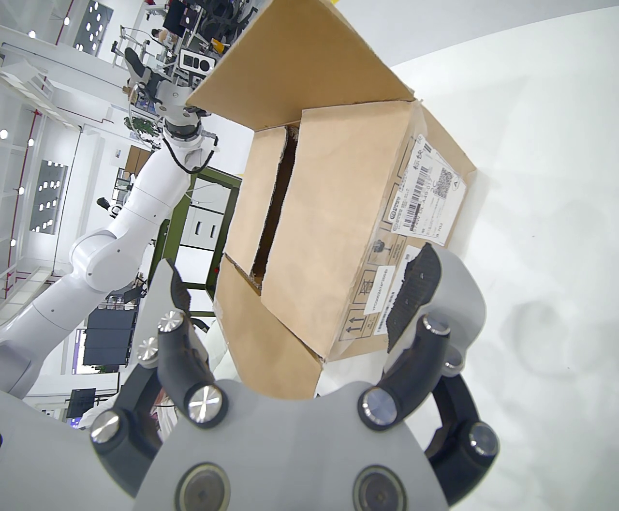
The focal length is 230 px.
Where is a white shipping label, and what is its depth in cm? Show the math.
Location: (431, 192)
Opposite edges: (414, 236), (443, 159)
Span in pixels = √((443 - 414)² + (236 - 159)²) = 82 px
Actual span ≈ 7.7 cm
Distance = focal length · actual span / span in pixels = 230 · 7.7 / 82 = 21.6 cm
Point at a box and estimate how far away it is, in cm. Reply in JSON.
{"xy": [353, 176], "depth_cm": 20.0}
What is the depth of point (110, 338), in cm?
407.0
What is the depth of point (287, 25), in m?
0.135
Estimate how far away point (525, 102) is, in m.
0.230
